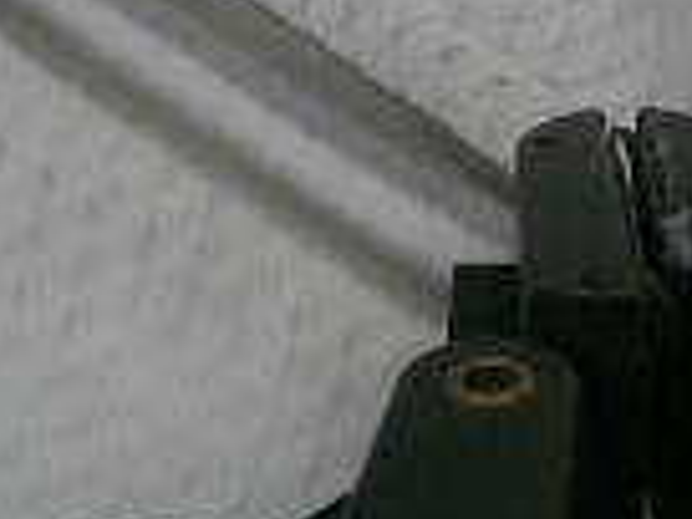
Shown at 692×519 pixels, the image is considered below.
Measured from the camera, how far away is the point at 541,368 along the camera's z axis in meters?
0.073

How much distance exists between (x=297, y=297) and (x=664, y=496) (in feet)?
0.175

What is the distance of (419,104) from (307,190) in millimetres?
17

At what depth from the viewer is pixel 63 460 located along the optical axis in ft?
0.402

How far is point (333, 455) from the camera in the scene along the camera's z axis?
105mm

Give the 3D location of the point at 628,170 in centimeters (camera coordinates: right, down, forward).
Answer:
(2.5, -0.8, 9.6)

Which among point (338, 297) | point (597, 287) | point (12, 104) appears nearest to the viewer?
point (597, 287)

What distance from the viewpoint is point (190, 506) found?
102 millimetres

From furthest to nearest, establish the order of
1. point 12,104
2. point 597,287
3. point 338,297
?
1. point 12,104
2. point 338,297
3. point 597,287

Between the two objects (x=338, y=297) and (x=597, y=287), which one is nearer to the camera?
(x=597, y=287)

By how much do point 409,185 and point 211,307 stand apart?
1.03 inches

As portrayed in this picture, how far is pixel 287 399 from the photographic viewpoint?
121mm

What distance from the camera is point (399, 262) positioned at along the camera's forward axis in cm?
10.7

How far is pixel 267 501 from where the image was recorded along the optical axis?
9.8 cm

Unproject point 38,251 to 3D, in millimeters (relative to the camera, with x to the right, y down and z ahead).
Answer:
(-34, -1, 134)

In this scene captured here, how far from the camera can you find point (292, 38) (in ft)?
0.447

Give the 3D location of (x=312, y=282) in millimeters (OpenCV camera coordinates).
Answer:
(-3, 2, 125)

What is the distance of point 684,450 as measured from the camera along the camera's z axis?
0.079 metres

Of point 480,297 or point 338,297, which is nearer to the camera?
point 480,297

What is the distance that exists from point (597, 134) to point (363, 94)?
0.042 meters
